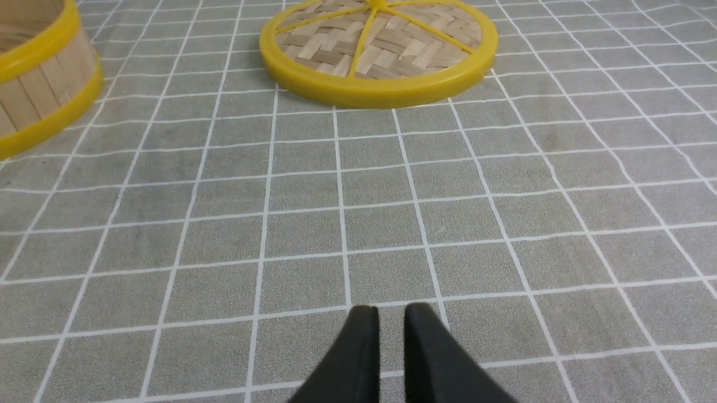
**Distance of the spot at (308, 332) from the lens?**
It's 25.8 cm away.

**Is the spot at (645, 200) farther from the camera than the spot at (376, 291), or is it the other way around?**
The spot at (645, 200), it's more distant.

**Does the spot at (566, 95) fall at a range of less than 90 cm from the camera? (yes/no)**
Yes

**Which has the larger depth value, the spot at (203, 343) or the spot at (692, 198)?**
The spot at (692, 198) is the more distant one.

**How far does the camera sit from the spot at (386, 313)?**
Looks like 26.5 cm.

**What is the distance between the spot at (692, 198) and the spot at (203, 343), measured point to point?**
They're about 30.9 cm apart.

